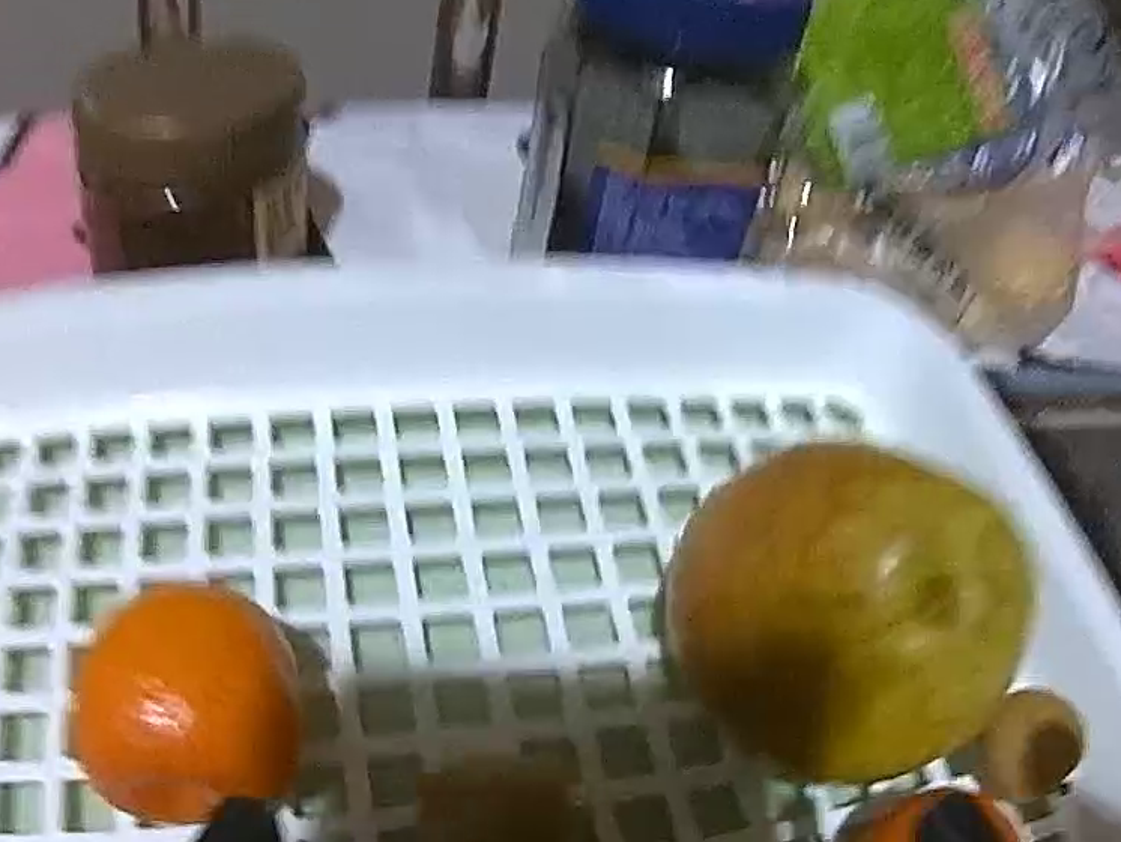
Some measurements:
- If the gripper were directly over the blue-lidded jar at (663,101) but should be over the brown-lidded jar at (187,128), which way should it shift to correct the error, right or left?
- Left.
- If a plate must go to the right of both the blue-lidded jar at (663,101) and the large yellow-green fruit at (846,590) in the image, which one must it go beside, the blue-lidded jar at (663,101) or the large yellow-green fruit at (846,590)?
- The large yellow-green fruit.
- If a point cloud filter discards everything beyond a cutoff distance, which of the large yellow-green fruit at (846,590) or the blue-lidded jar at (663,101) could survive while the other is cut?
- The large yellow-green fruit.
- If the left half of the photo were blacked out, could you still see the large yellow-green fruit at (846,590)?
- Yes.
